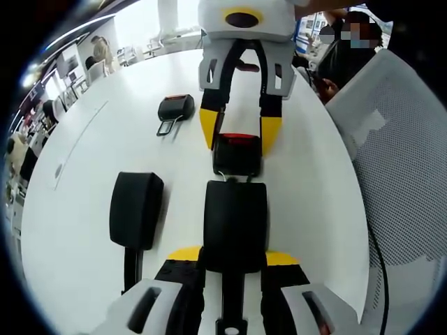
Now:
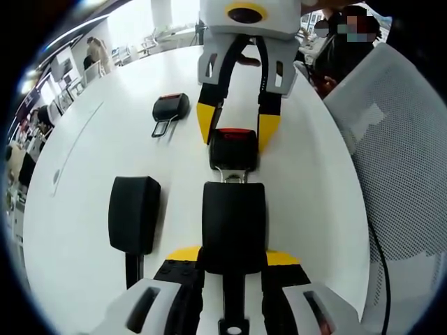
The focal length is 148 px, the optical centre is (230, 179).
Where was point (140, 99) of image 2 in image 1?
[144, 99]
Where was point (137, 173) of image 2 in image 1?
[142, 169]
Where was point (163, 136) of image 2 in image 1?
[168, 135]
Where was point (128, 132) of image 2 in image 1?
[132, 130]
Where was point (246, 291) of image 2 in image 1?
[245, 290]
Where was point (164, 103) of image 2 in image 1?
[170, 103]
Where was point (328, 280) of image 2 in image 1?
[327, 281]
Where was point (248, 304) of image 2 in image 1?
[247, 304]
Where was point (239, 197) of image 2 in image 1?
[241, 196]
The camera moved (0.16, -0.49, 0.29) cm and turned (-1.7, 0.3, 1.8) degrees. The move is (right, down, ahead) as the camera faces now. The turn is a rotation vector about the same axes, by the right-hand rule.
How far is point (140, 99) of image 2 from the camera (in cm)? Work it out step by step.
Match in image 1: (144, 99)
Lens distortion: too large to triangulate
Depth ≈ 23.7 cm
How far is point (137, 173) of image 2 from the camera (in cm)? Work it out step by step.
Match in image 1: (142, 169)
Lens distortion: too large to triangulate
Depth ≈ 15.9 cm
